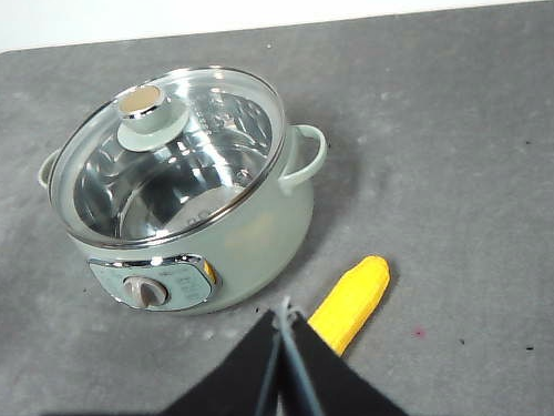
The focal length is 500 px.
1. Check whether the distance from the camera to the pot seen at (257, 242) is below 79 cm.
yes
2. Work out which of the spot at (368, 110) and the spot at (272, 183) is closer to the camera.
spot at (272, 183)
3. Say which is more distant from the camera: the spot at (365, 285) or the spot at (67, 355).
spot at (67, 355)
4. Give the depth of the spot at (6, 142) relative to the camera. Answer in centimetres. Digits only.
81.3
5. what is distance of the corn seen at (350, 302) to the camera
Answer in centimetres. Digits only.
43.9
